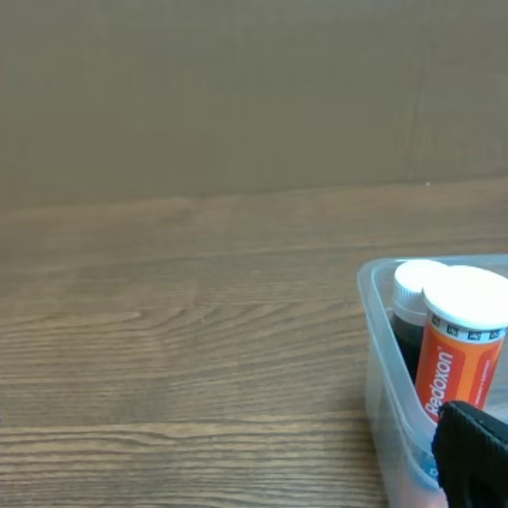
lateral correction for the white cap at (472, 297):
right
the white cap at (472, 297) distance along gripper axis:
7.3 cm
